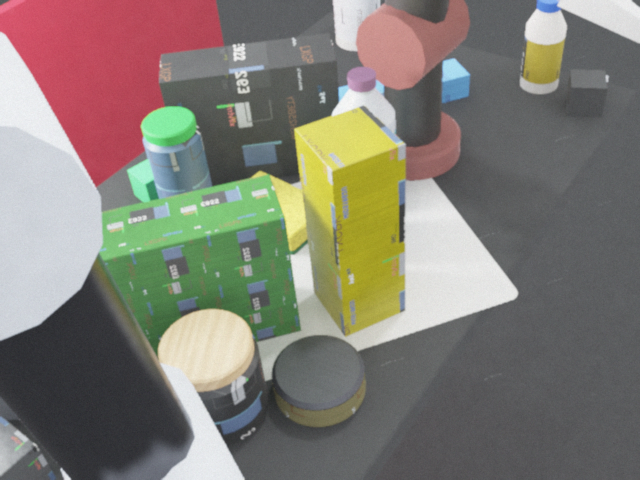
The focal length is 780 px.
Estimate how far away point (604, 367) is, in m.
1.753
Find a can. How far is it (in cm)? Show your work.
Pixel: (319, 380)
Endpoints: (314, 335), (322, 426)
Span in the image = √((322 - 314)² + (426 - 335)²) = 91 px
True span ≈ 8.7 cm
Depth = focal length × true span / span in the image = 780 × 8.7 / 91 = 74.6 cm
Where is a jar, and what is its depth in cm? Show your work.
Pixel: (220, 369)
Endpoints: (183, 317), (263, 418)
Span in the image = √((263 - 183)² + (418 - 317)²) = 129 px
True span ≈ 11.6 cm
Depth = focal length × true span / span in the image = 780 × 11.6 / 129 = 70.1 cm
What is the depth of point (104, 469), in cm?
44.4
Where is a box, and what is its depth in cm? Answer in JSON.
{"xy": [253, 100], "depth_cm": 89.5}
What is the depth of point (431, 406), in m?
1.713
